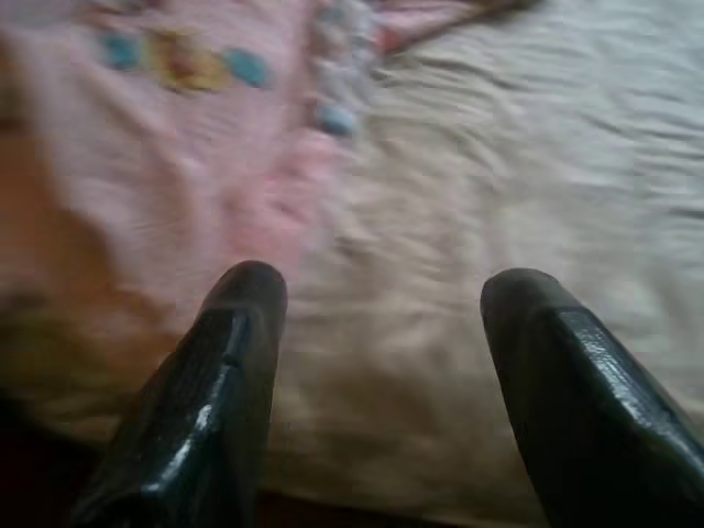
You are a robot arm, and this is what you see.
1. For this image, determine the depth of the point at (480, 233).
0.402 m.
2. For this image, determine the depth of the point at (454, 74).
0.542 m.
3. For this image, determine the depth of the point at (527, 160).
0.472 m.
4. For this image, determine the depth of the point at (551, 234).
0.415 m.
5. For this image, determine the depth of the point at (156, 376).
0.064 m.
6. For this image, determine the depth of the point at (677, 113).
0.554 m.
